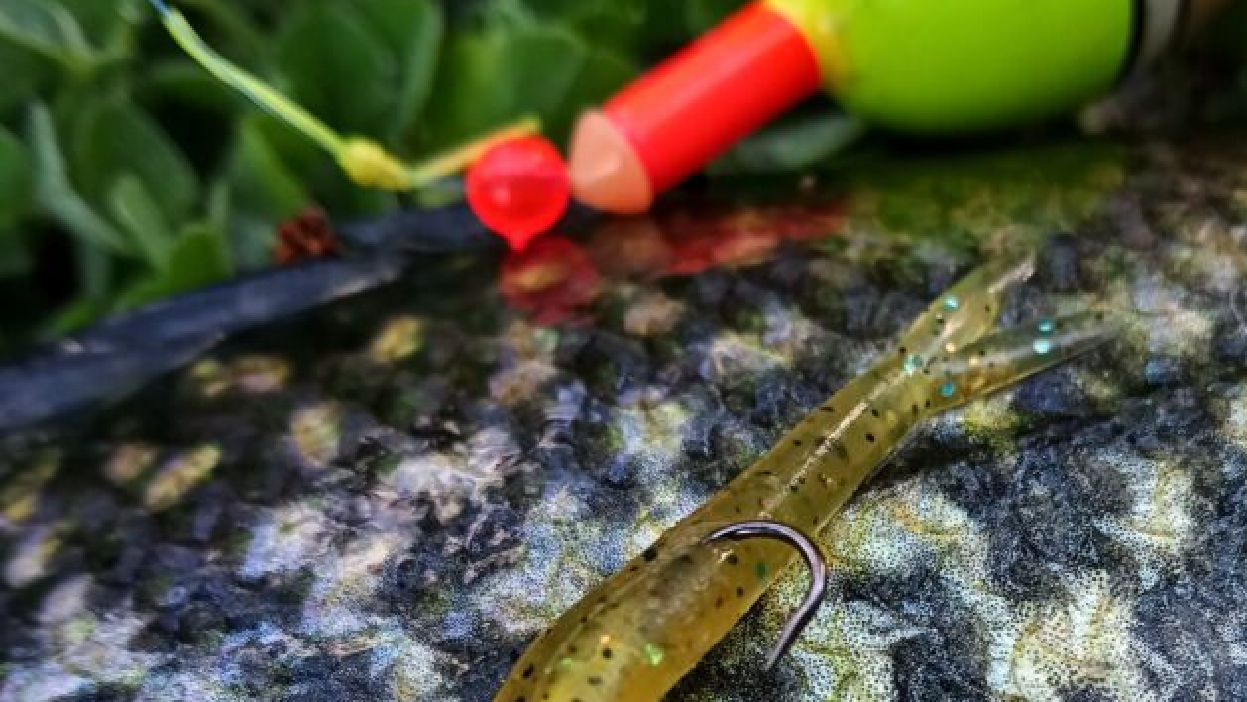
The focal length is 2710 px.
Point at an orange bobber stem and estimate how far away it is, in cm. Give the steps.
Pixel: (690, 110)
Endpoints: (573, 191), (801, 34)
Span in the image = √((801 − 573)² + (191 − 34)²) = 277 px
True span ≈ 1.8 cm
Distance from the camera = focal length × true span ÷ span in the image = 2710 × 1.8 ÷ 277 = 17.6 cm
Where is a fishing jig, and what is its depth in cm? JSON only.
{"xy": [619, 671], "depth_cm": 13.5}
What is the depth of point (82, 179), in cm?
19.2
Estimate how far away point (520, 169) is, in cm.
17.1
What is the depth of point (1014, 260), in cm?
16.0
